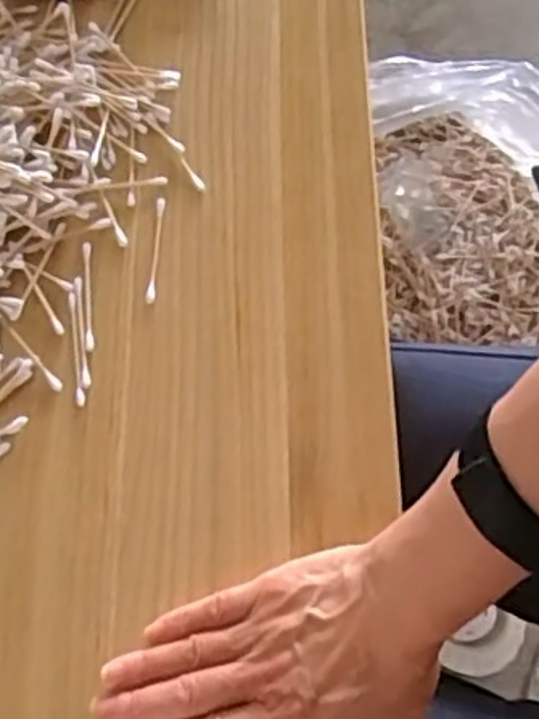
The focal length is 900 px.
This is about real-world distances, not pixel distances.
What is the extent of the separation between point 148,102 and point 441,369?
0.276 metres

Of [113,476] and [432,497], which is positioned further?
[113,476]

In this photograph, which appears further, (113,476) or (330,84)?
(330,84)

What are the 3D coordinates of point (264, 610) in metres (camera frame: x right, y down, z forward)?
(-0.002, 0.127, 0.464)

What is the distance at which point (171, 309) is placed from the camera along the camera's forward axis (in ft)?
1.847

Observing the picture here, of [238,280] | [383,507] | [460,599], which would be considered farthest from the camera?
[238,280]

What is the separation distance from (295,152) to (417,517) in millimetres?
283

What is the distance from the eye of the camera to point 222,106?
61.6 centimetres

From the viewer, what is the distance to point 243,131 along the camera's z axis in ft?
1.993

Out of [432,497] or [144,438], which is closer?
[432,497]

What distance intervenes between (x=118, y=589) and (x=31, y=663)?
0.186 feet

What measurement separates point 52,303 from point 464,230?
60.6 cm

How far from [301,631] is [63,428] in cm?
18.7

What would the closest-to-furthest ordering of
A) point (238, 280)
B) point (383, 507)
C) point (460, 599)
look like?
1. point (460, 599)
2. point (383, 507)
3. point (238, 280)

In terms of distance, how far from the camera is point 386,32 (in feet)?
4.392

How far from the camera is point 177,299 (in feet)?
1.856

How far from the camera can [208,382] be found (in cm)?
54.6

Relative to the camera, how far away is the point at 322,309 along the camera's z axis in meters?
0.553

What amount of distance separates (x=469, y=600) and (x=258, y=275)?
0.250 metres

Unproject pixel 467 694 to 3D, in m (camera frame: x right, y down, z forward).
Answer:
(0.115, 0.192, 0.525)

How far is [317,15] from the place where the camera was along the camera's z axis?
64.0 cm

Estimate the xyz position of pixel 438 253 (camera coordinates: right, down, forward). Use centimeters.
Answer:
(19.7, -12.4, 102.8)

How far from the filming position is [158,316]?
22.12 inches
